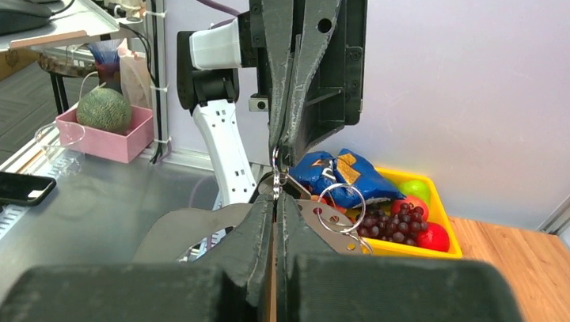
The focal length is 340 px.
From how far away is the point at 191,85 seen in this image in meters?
0.532

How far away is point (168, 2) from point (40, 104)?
7.157 ft

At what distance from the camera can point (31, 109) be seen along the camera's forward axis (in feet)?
7.232

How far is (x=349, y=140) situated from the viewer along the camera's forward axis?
80.9 centimetres

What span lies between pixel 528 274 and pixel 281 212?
842 millimetres

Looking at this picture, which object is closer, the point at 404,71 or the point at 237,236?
the point at 237,236

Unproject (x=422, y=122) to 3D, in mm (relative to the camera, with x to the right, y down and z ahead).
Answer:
(306, -86, 766)

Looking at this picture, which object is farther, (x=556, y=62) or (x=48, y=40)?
(x=556, y=62)

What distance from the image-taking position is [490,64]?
26.78 inches

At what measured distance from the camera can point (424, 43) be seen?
66.8cm

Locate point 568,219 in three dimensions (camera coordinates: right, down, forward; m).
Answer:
(0.704, 0.146, 0.856)

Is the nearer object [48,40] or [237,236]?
[237,236]

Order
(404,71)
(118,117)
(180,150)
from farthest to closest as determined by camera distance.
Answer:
1. (180,150)
2. (118,117)
3. (404,71)

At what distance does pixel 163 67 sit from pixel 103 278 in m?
0.744

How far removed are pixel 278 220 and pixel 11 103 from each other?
9.299ft

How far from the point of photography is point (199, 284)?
3.3 centimetres

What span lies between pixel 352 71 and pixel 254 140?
625 mm

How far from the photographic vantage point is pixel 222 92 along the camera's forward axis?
1.829 ft

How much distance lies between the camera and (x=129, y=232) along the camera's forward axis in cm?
63.4

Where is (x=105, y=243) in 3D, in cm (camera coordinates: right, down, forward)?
(-32.8, 15.0, 60.6)

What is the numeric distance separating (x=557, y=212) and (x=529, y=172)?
16.0 cm

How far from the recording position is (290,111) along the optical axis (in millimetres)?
164

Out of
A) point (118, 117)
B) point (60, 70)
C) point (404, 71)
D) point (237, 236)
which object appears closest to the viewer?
point (237, 236)
